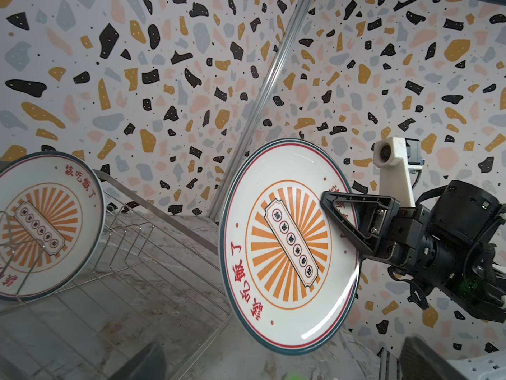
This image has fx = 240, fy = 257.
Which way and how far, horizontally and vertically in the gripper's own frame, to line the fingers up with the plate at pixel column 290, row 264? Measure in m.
right: 0.010 m, down: 0.049 m
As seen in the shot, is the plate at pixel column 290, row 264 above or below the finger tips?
above
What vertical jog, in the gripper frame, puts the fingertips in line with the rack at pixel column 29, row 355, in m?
down: 0.159 m
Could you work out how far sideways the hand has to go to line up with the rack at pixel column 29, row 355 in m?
left: 0.279 m
